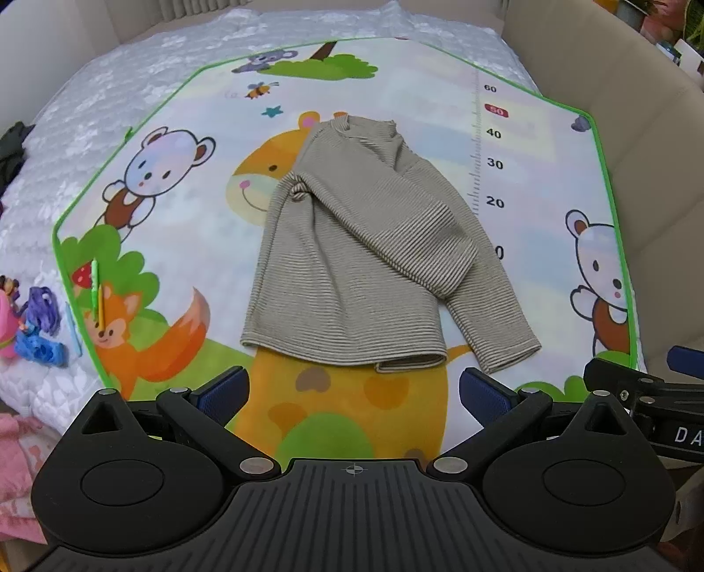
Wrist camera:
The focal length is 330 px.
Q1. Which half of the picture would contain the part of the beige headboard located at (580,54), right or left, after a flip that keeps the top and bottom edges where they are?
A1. left

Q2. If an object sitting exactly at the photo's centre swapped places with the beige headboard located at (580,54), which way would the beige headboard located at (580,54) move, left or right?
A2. left

